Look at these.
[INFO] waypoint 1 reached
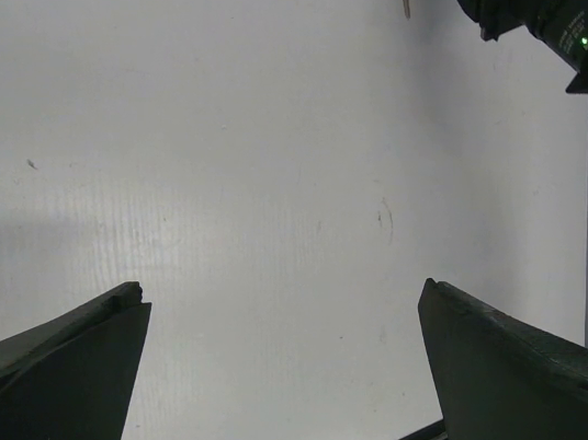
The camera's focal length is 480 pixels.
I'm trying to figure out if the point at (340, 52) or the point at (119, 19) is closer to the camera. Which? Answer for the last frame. The point at (119, 19).
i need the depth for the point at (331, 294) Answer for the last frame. 42.8 centimetres.
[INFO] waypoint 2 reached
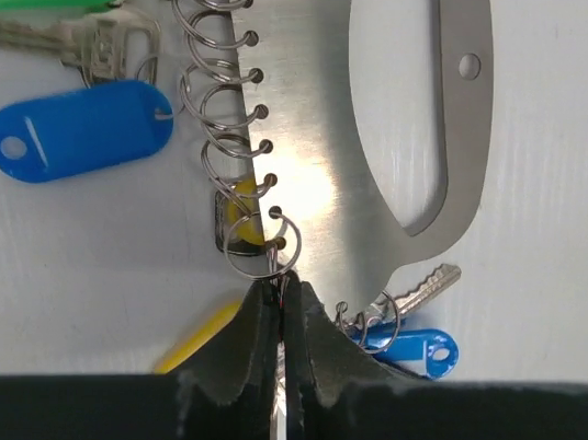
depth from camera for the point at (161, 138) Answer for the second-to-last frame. 33.0 centimetres.
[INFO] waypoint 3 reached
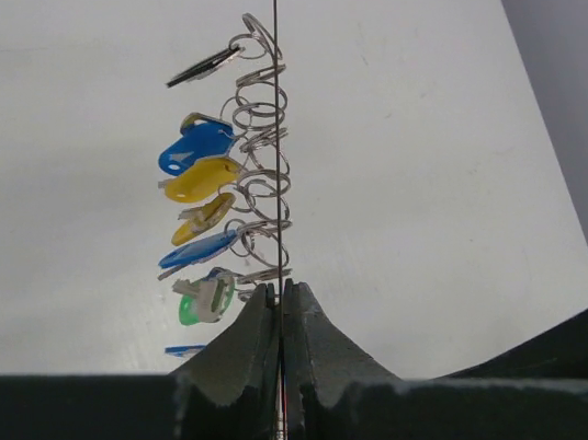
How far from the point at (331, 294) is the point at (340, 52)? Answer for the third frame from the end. 21.9 centimetres.
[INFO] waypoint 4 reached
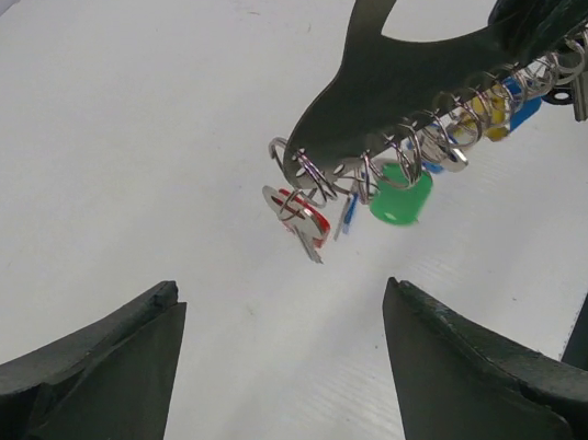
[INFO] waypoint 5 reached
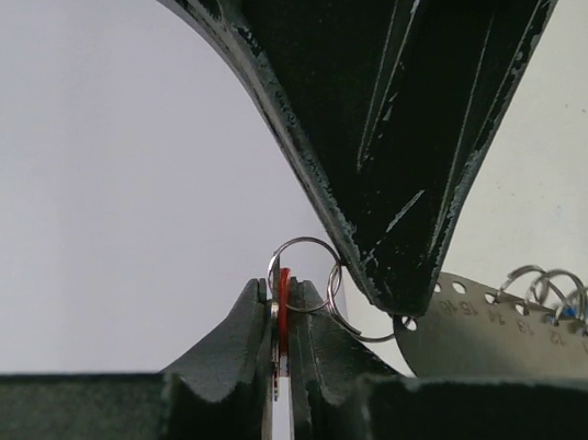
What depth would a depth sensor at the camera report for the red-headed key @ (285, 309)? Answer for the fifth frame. 11.4 centimetres.
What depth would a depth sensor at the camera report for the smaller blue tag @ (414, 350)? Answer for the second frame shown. 16.2 centimetres.
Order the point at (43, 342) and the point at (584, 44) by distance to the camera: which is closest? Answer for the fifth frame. The point at (584, 44).
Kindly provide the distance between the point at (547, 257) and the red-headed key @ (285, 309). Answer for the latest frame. 37.9 centimetres.
